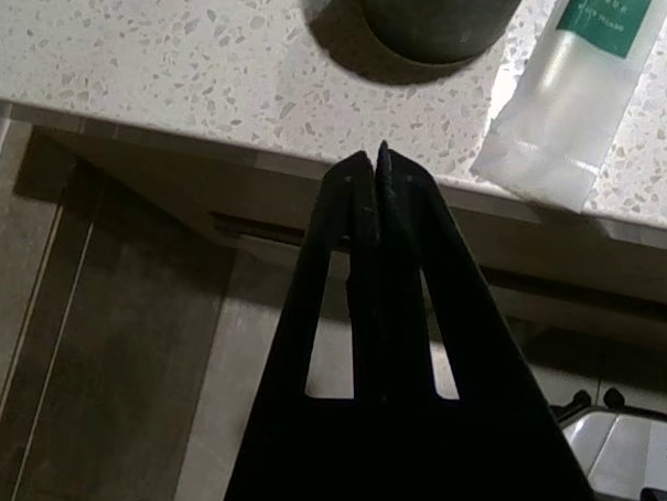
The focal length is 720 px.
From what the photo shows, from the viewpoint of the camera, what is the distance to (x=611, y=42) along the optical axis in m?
0.26

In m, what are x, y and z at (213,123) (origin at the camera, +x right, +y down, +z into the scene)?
(-0.047, -0.049, 0.275)

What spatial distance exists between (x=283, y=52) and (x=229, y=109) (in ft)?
0.10

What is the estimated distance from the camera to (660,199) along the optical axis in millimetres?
258

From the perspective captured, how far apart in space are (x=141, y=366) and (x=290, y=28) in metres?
0.64

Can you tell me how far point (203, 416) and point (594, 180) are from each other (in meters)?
1.02

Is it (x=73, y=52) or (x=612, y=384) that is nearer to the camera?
(x=73, y=52)

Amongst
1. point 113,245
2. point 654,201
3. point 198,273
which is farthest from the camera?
point 198,273

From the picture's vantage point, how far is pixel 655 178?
259 millimetres

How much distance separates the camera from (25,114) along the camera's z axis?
300mm

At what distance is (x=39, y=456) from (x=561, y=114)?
1.811 feet

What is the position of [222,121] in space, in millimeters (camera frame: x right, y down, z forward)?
(-43, -50, 275)

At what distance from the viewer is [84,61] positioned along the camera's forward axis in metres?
0.28

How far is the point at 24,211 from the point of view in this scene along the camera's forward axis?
553 millimetres

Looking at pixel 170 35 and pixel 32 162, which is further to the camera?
pixel 32 162

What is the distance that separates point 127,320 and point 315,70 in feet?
1.77

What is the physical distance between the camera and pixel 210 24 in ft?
0.92

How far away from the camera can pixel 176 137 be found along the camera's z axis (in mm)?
281

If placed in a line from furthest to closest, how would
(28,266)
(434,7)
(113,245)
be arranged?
1. (113,245)
2. (28,266)
3. (434,7)

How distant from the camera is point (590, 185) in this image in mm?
251

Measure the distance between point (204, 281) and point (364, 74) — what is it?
0.79m

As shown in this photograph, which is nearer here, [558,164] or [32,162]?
[558,164]

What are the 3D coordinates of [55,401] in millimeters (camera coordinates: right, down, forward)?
(-244, 132, 629)
